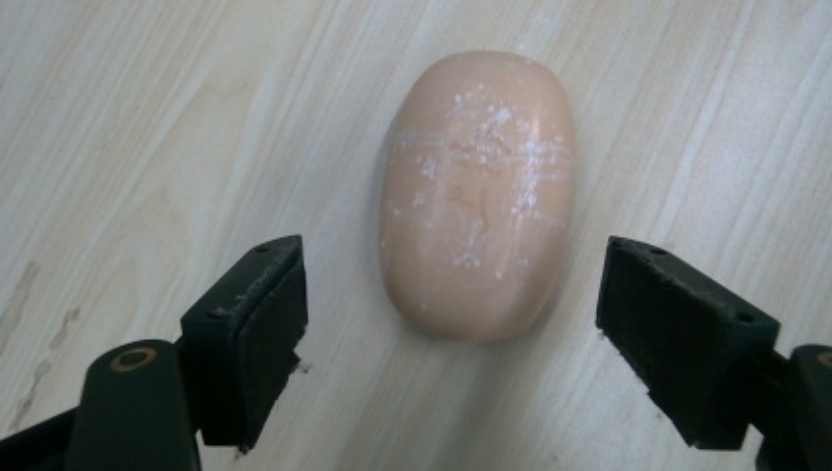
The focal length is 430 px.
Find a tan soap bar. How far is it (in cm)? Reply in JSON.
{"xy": [481, 167], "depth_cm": 12.4}
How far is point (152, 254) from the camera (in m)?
0.163
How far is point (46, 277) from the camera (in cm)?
16.8
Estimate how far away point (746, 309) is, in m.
0.066
